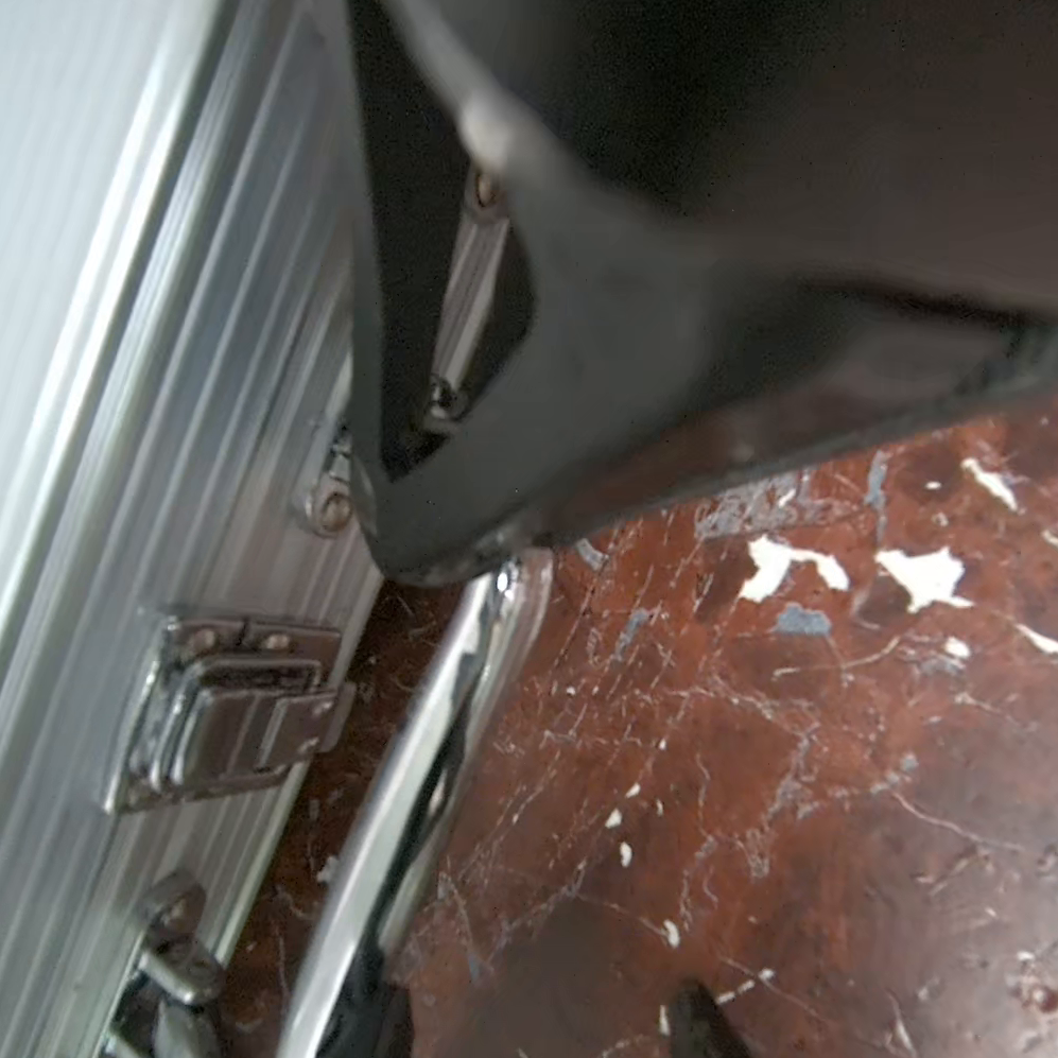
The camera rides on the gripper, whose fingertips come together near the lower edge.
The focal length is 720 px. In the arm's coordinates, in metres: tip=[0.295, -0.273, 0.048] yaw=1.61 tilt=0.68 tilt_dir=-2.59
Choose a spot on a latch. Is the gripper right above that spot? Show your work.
Latch: pixel (240, 709)
Where the gripper would land: (613, 935)
Offset right in the picture ≈ -0.040 m
Offset up in the picture ≈ 0.040 m
Picture right, in the arm's axes = (cos(yaw), sin(yaw)) = (cos(1.61), sin(1.61)) = (-0.039, 0.999)
Picture up, in the arm's axes = (-sin(yaw), cos(yaw)) = (-0.999, -0.039)
Move = offset right * picture right + offset up * picture up = -0.040 * (-0.039, 0.999) + 0.040 * (-0.999, -0.039) = (-0.038, -0.042) m
Target = tip + move = (0.295, -0.273) + (-0.038, -0.042) = (0.257, -0.315) m
Distance to move = sqrt((-0.038)^2 + (-0.042)^2) = 0.057 m
Lined up (within 0.02 m)? 0.057 >= 0.02, so no
